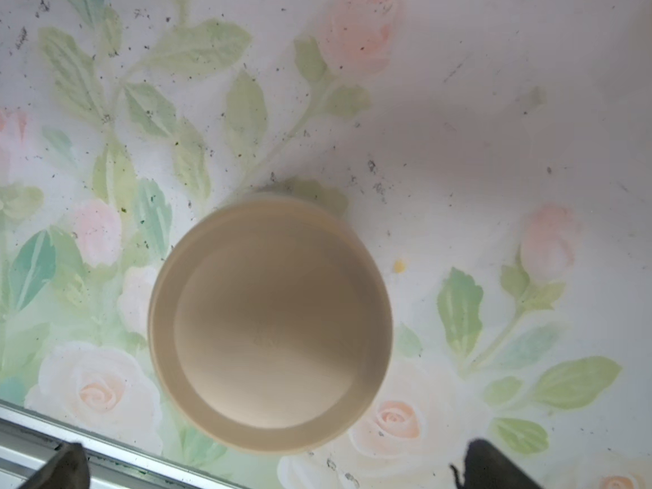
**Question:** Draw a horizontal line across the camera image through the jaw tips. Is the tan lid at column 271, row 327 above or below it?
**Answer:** above

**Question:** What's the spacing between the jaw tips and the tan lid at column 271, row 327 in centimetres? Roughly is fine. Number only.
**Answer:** 4

